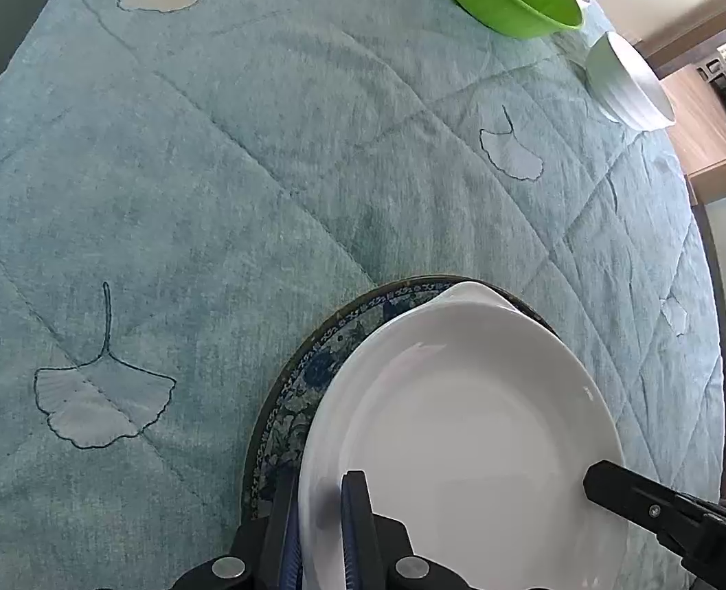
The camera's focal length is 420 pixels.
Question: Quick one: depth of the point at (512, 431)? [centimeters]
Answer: Looks like 15.7 cm.

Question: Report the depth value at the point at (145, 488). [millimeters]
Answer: About 118 mm.

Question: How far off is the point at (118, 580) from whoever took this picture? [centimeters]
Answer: Maybe 10.3 cm.

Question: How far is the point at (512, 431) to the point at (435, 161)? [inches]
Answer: Looks like 5.2 in.

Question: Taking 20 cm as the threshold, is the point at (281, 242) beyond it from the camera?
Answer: No.

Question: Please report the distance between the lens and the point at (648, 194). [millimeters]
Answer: Maybe 311 mm.

